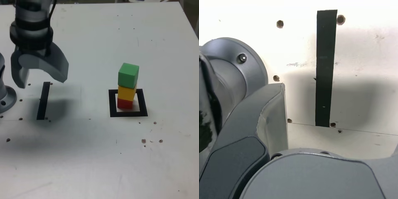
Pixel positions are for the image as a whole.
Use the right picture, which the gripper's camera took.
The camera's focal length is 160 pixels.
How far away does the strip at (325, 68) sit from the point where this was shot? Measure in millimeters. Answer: 192 mm
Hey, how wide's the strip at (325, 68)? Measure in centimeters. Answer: 1.9 cm
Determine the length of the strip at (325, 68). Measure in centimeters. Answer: 14.8 cm
